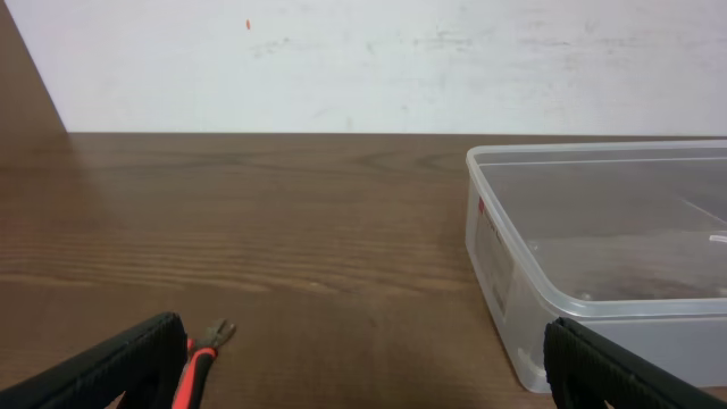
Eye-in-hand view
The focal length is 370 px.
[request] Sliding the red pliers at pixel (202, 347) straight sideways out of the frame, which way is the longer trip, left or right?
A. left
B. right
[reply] B. right
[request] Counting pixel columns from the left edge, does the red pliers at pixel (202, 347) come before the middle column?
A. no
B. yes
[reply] B. yes
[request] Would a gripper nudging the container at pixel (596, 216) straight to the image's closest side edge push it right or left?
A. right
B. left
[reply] A. right
